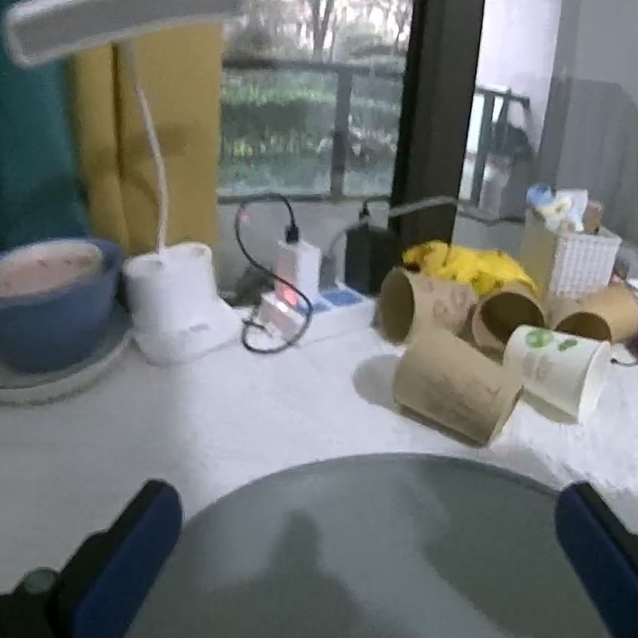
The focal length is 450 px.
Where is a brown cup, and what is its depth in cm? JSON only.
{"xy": [443, 380], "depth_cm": 31.8}
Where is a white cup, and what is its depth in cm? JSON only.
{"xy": [566, 370], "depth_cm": 34.2}
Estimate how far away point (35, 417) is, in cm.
29.2
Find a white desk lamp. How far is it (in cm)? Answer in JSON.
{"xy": [184, 320], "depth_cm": 41.2}
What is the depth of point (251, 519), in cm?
25.2
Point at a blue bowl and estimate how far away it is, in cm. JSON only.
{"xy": [53, 330], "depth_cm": 30.0}
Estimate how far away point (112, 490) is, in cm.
25.3
